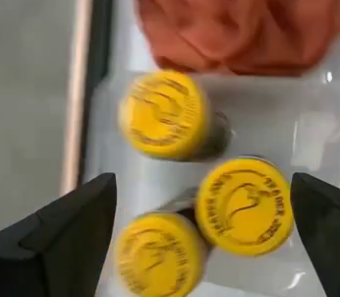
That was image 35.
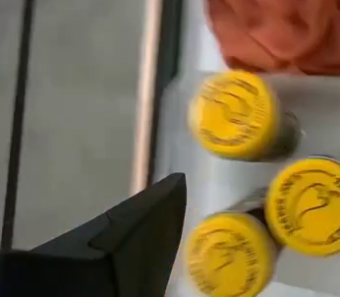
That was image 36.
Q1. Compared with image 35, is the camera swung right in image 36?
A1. No

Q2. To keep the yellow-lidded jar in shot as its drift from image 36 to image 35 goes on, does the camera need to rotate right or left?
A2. Left

